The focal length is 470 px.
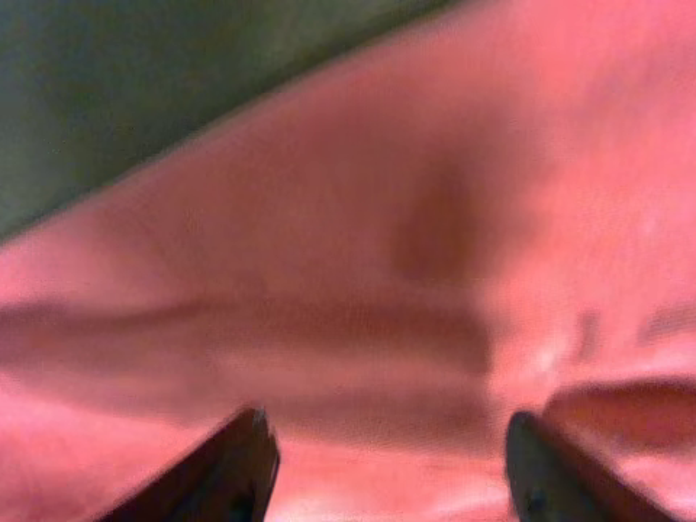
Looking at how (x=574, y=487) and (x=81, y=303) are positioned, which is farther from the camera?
(x=81, y=303)

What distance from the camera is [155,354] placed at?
0.486ft

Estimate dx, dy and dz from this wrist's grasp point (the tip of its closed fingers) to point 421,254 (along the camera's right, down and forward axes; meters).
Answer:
(0.010, -0.036, 0.020)

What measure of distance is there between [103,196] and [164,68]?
0.043 metres

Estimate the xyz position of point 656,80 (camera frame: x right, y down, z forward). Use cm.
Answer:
(6.2, -3.6, 8.8)

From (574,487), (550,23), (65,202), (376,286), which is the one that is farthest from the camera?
(65,202)

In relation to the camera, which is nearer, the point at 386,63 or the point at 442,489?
the point at 386,63

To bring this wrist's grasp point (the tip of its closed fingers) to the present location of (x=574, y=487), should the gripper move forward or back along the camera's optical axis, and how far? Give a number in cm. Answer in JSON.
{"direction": "back", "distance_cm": 3.5}

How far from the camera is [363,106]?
11.1 cm

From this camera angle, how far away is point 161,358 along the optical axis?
148 millimetres

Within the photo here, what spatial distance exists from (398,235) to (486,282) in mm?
24

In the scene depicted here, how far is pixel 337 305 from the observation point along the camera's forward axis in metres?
0.125

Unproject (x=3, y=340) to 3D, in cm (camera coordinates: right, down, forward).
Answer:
(-11.8, 2.7, 17.1)

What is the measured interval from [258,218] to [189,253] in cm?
2.5

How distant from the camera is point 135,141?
0.137 metres

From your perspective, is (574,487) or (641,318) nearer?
(574,487)

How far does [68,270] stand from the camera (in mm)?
156

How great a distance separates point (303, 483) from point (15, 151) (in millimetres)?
135

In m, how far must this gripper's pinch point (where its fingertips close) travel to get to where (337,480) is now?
0.054

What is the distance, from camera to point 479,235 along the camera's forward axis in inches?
4.26

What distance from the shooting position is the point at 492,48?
0.322ft

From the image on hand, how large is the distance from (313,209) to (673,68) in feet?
0.276

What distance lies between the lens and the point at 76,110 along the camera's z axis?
14.1 centimetres

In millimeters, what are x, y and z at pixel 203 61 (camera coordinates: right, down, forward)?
(-37, -51, 123)

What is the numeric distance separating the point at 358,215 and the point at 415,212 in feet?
0.047

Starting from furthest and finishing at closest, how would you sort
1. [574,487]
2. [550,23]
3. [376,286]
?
[376,286], [550,23], [574,487]

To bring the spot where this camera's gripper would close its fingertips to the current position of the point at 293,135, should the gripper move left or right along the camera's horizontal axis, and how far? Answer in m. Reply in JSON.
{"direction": "left", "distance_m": 0.021}
